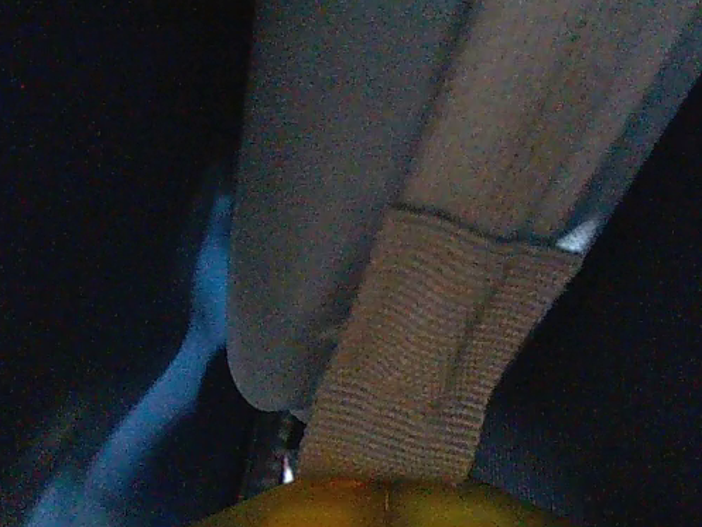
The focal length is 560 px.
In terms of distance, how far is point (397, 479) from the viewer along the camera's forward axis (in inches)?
3.05

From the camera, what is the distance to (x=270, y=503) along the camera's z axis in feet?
0.23

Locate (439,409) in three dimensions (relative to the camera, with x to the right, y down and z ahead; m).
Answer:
(0.013, 0.021, 0.080)

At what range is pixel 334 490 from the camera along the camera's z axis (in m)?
0.07

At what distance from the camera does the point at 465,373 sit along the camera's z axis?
0.264 ft

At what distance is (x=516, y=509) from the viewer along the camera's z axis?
69mm

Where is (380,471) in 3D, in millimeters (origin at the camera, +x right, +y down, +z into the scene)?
(4, 30, 78)

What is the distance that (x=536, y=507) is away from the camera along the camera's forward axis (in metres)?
0.07

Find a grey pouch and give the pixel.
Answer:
[328, 153]

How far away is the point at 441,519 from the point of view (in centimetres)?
6.9

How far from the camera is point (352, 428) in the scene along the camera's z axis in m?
0.08
